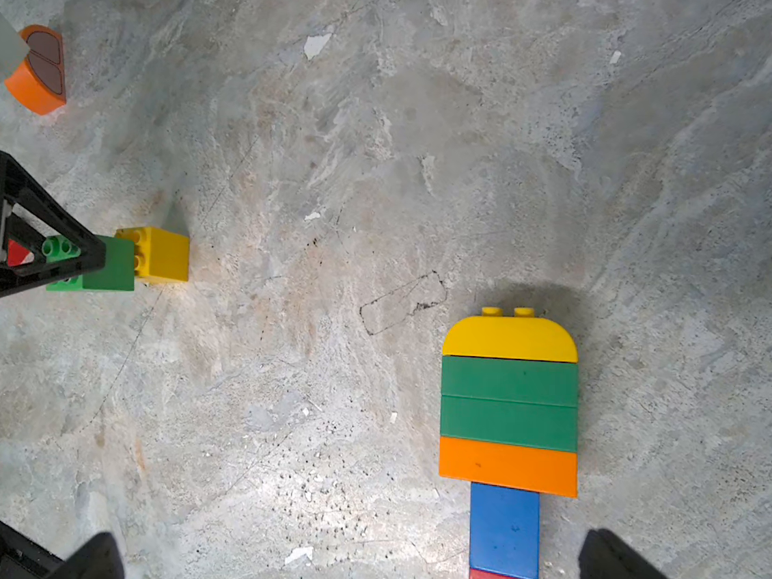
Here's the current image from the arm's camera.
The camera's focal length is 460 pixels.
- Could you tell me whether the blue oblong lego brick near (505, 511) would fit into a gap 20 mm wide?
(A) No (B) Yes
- (A) No
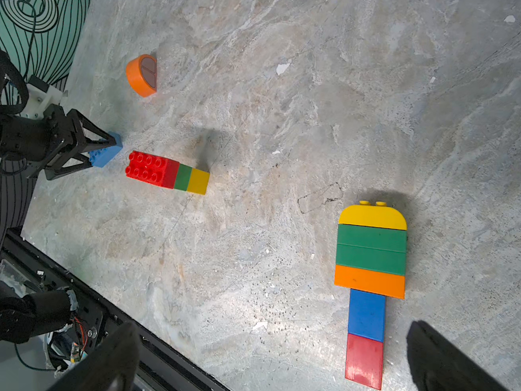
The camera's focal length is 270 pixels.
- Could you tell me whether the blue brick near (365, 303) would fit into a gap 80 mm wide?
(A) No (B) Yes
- (B) Yes
